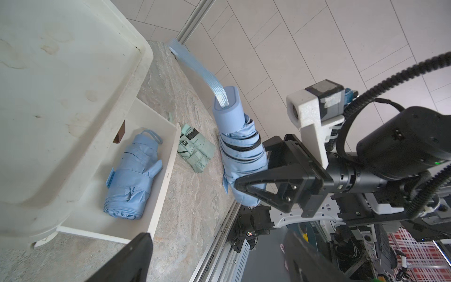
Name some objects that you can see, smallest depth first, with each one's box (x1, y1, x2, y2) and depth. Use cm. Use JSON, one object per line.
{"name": "green folded umbrella", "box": [178, 134, 209, 173], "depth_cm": 54.4}
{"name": "green folded umbrella", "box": [181, 124, 215, 160], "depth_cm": 59.7}

